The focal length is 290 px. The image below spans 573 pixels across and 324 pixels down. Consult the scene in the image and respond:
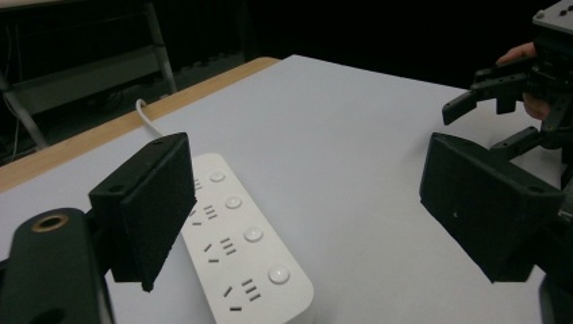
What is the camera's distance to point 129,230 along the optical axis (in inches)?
2.62

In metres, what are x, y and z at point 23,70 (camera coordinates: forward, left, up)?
(1.516, 1.369, 0.476)

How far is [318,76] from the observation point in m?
0.571

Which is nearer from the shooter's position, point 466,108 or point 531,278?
point 531,278

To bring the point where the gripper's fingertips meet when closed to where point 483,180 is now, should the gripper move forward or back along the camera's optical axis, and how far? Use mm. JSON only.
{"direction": "back", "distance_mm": 31}

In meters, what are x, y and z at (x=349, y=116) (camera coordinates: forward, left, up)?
(0.448, -0.096, 0.070)

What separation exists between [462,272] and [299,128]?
0.865 feet

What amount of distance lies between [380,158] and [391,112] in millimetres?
122

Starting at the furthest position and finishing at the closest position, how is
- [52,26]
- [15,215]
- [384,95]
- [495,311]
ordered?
[52,26] > [384,95] > [15,215] > [495,311]

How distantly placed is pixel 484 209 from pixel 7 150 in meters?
2.146

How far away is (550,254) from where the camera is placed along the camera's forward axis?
6.5cm

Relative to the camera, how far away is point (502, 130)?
1.306 feet

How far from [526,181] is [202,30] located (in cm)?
243.6

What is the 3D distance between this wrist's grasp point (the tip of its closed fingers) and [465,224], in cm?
5.7

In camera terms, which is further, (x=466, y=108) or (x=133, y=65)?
(x=133, y=65)

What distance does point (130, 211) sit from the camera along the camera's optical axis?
66 mm

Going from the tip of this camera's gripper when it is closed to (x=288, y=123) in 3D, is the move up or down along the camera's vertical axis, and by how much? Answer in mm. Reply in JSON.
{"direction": "up", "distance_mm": 53}

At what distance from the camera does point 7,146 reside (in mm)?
1554

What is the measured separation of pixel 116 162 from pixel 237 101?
0.686 ft

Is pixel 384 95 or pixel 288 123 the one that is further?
pixel 384 95

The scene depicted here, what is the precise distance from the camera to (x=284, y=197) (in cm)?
31.6

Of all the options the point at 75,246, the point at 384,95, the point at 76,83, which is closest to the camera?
the point at 75,246

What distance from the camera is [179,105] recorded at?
1.732 ft

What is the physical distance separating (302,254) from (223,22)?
7.859 ft

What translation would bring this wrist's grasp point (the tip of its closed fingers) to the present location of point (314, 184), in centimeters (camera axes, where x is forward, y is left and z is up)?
(22.4, -2.6, -2.9)

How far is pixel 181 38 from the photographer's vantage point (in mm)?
2103

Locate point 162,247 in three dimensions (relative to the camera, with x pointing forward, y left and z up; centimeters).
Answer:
(8.1, 3.4, -2.4)
